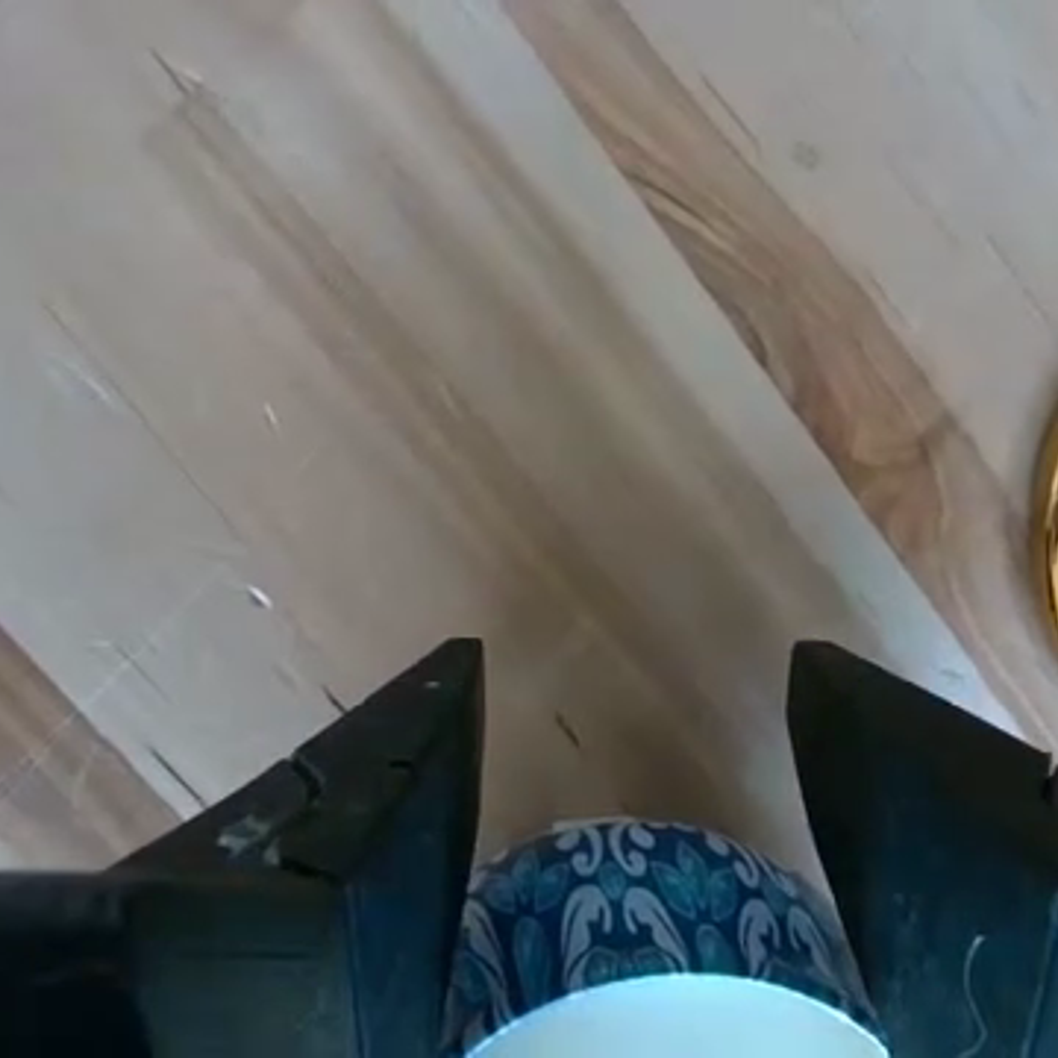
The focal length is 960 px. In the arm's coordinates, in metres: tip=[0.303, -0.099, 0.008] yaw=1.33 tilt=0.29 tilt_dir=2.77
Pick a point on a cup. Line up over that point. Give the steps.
Cup: pixel (642, 941)
Spot straight below the gripper: (640, 692)
Gap right in the image ≈ -0.004 m
Gap up in the image ≈ -0.014 m
Image right, in the arm's axes = (cos(yaw), sin(yaw)) = (cos(1.33), sin(1.33)) = (0.238, 0.971)
Image up, in the arm's axes = (-sin(yaw), cos(yaw)) = (-0.971, 0.238)
Move = gap right * image right + gap up * image up = -0.004 * (0.238, 0.971) + (-0.014) * (-0.971, 0.238) = (0.013, -0.007) m
New position = tip + move = (0.303, -0.099) + (0.013, -0.007) = (0.316, -0.106) m
Distance to move = sqrt(0.013^2 + (-0.007)^2) = 0.015 m
Lined up before moving (within 0.02 m)? 0.015 < 0.02, so yes
